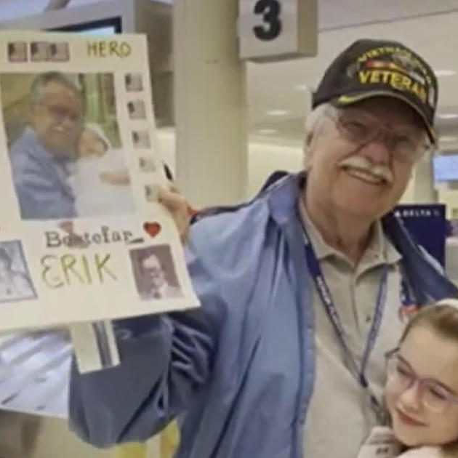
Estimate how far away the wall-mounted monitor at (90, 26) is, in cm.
548.4
